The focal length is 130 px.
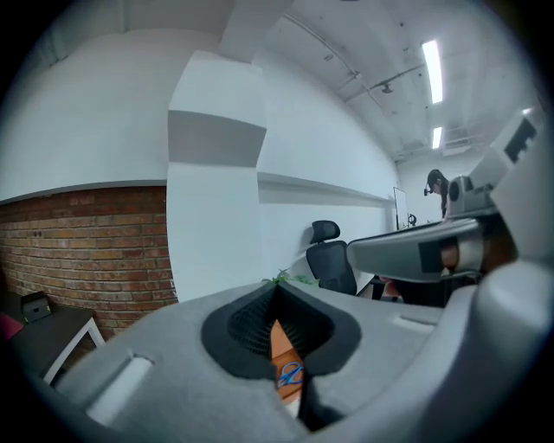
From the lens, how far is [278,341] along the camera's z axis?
1.061ft

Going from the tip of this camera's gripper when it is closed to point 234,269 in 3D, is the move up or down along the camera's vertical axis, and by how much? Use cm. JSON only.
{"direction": "down", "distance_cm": 17.3}

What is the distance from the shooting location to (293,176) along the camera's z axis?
2.641ft

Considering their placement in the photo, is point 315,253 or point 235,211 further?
point 315,253

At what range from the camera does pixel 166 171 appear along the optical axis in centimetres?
46.0

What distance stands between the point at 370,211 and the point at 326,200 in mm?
1269

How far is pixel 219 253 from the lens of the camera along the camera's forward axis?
0.529m

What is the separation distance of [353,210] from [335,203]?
433mm

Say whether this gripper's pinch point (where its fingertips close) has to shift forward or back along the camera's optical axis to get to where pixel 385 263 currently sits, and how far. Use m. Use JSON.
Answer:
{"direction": "back", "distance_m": 0.034}

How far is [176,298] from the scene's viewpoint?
0.547 metres

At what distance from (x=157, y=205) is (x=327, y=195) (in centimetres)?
133.6

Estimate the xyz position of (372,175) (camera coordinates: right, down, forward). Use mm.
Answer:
(1483, -693, 1695)

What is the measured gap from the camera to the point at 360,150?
5.031ft

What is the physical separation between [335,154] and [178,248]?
4.576 ft

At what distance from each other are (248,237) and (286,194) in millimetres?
501

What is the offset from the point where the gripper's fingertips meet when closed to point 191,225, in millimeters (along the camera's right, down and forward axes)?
(-353, -31, 367)

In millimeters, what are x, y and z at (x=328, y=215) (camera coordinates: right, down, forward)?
(512, -49, 1236)

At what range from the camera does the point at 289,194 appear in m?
0.981

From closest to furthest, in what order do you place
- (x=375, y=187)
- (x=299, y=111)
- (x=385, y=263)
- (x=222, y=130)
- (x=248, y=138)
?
(x=385, y=263) < (x=222, y=130) < (x=248, y=138) < (x=299, y=111) < (x=375, y=187)

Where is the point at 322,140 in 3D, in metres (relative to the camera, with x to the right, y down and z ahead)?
(0.412, -0.715, 1.033)

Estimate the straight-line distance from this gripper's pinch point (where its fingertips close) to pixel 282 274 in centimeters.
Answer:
54.2

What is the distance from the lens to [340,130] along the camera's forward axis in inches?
50.29

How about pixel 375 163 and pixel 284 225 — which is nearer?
pixel 284 225

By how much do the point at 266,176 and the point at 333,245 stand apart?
2.616 ft

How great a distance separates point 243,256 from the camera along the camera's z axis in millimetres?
585

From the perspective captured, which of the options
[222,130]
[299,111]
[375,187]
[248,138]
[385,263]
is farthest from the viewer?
[375,187]

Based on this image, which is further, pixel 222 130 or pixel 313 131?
pixel 313 131
